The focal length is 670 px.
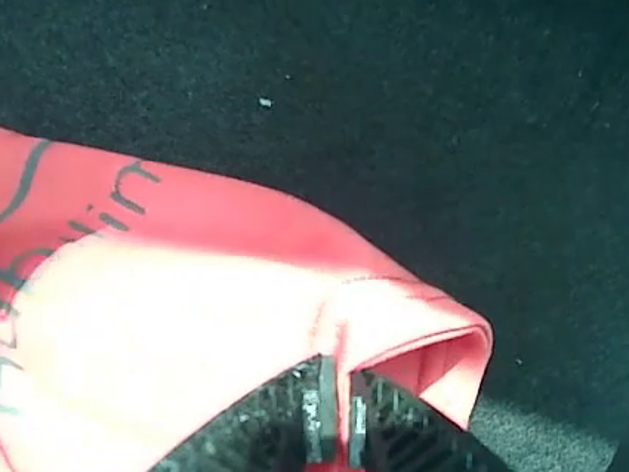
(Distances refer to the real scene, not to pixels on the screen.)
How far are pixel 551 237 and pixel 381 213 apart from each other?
56 mm

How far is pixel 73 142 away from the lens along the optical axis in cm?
22.1

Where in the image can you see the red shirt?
[159, 326]

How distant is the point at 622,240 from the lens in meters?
0.215

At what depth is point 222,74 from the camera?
21.7cm

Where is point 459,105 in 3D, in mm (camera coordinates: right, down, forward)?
(46, -42, 215)

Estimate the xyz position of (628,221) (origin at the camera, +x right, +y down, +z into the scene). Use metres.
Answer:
(0.102, -0.005, 0.215)

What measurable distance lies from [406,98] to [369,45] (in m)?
0.020

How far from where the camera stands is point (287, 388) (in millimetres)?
125

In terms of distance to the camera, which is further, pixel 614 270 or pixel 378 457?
pixel 614 270

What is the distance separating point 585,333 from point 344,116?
10.7 centimetres

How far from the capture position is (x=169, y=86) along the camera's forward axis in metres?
0.218

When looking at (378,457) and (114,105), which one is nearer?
(378,457)

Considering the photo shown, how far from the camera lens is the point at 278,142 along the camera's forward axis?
218 millimetres

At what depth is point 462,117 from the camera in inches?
8.46

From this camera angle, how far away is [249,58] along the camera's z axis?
0.710 ft

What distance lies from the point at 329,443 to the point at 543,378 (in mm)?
125
